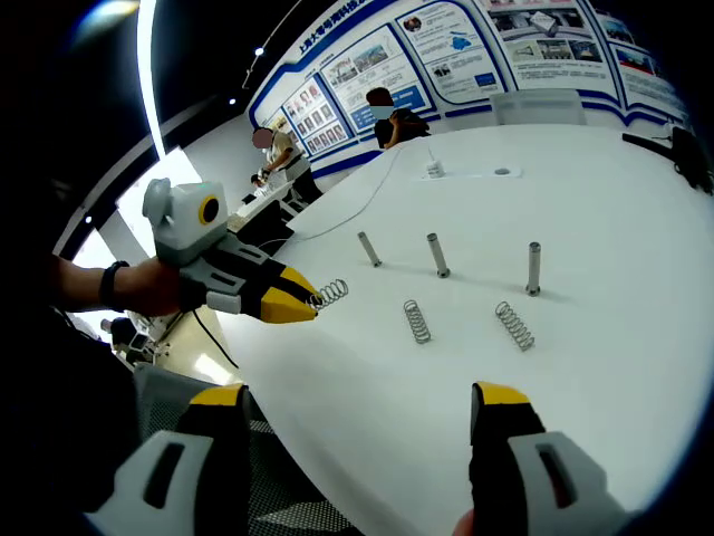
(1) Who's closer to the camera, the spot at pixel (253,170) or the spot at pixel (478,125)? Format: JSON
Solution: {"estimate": "spot at pixel (478,125)"}
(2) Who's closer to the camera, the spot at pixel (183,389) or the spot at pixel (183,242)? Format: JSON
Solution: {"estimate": "spot at pixel (183,242)"}
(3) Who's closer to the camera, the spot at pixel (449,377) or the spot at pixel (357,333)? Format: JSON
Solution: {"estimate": "spot at pixel (449,377)"}
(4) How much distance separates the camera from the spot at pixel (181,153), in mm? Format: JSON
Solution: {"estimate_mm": 3001}
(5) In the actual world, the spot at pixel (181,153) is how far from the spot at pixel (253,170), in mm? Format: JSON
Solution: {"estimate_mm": 1643}
